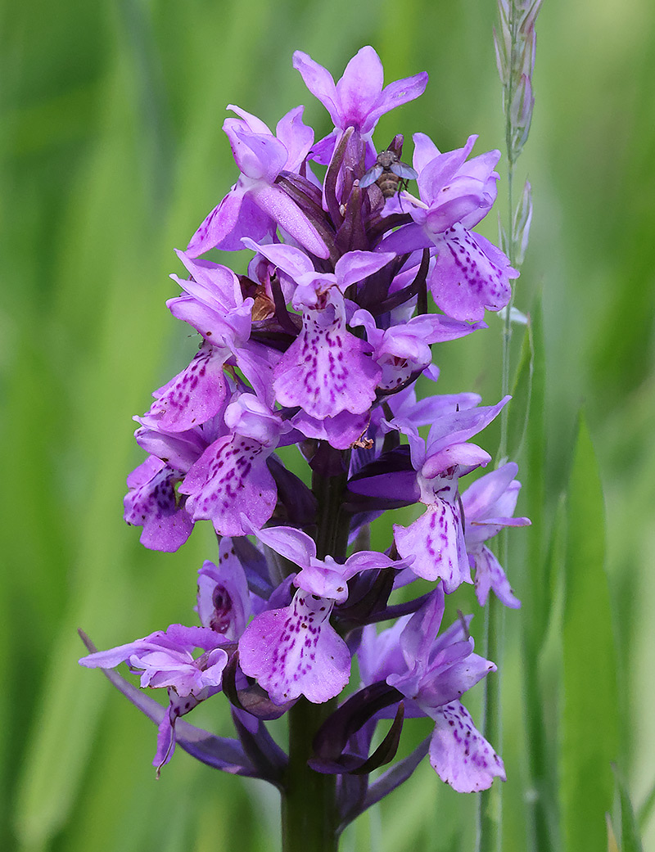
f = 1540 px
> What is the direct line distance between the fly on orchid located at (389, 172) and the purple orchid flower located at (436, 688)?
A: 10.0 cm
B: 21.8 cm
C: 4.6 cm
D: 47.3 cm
C: 4.6 cm
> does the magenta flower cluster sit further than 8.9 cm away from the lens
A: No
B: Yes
B: Yes
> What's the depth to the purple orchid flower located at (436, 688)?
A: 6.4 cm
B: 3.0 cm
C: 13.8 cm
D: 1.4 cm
C: 13.8 cm
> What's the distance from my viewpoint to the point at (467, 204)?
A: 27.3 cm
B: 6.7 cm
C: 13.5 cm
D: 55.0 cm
C: 13.5 cm
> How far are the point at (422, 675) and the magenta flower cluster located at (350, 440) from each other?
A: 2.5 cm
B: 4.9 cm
A: 2.5 cm
